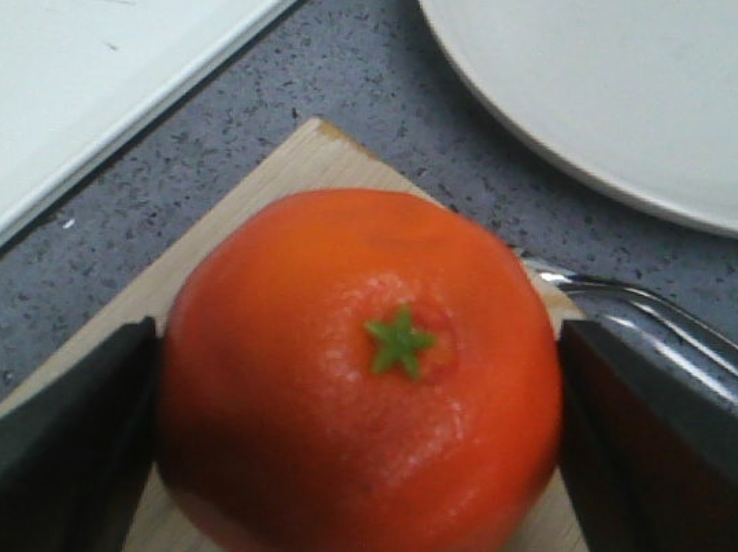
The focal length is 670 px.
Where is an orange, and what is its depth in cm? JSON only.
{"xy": [360, 371], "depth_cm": 8.9}
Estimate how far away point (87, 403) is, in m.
0.083
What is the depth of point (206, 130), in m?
0.195
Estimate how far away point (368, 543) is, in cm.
8.6
